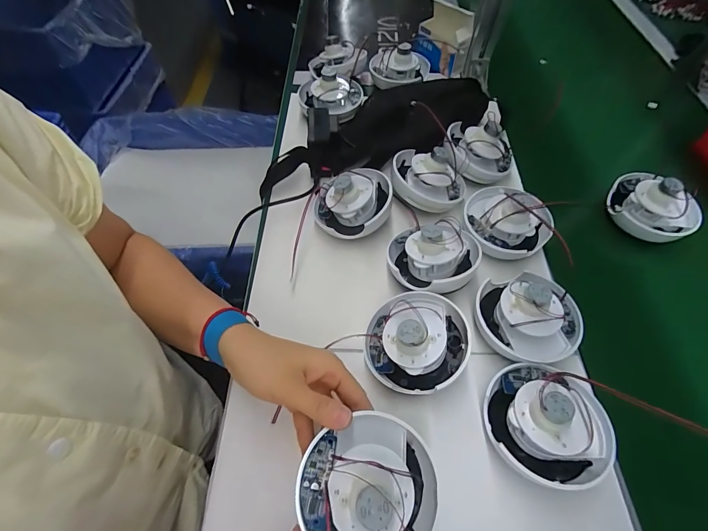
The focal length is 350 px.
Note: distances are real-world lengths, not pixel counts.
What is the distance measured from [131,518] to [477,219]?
0.441 m

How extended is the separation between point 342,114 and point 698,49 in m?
0.679

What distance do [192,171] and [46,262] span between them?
2.548ft

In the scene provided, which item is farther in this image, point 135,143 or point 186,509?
point 135,143

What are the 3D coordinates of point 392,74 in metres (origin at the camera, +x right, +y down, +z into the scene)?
(0.066, -0.332, 0.605)

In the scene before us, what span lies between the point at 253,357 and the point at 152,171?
777 millimetres

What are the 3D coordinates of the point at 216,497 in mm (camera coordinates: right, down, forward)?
(-129, 217, 326)

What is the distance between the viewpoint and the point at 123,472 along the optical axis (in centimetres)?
23.7

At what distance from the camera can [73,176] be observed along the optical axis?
0.261 meters

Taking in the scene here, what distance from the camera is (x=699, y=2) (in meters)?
0.729

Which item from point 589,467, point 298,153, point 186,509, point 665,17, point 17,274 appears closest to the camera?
point 17,274

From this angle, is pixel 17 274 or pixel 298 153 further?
pixel 298 153

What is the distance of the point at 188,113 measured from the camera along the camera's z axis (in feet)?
2.702

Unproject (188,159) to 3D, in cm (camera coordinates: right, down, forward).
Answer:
(-42.9, -27.4, 90.1)

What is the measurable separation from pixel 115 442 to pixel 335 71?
22.26 inches

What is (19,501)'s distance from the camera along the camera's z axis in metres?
0.180

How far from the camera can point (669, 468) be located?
0.467 m

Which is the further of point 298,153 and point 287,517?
point 298,153

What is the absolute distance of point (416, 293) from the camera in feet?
1.270

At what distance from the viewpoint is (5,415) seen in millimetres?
183

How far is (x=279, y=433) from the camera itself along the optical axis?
35.2 centimetres

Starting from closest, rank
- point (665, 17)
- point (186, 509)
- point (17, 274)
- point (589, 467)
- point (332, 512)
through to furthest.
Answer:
point (17, 274), point (332, 512), point (589, 467), point (186, 509), point (665, 17)

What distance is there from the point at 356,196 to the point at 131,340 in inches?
11.23
